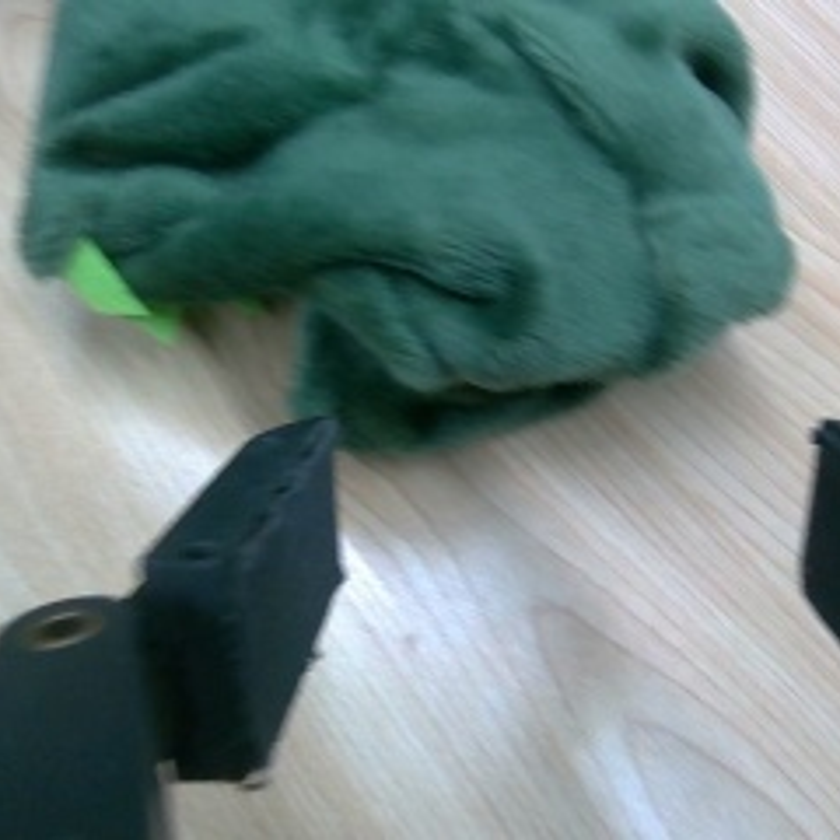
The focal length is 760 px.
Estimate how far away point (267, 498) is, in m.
0.08
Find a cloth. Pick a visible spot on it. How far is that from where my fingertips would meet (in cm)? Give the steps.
Where the fingertips would meet: at (566, 463), depth ≈ 11.2 cm
Cloth: at (460, 169), depth ≈ 13.7 cm
Ahead = object depth - fingertip depth = 13.7 - 11.2 = 2.5 cm
Right of the fingertips ≈ -1.7 cm
Down from the fingertips ≈ -5.2 cm
Straight-line distance = √(ahead² + right² + down²) = √(2.5² + (-1.7)² + (-5.2)²) = 6.0 cm
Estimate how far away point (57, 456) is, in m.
0.15
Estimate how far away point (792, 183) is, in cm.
21.6
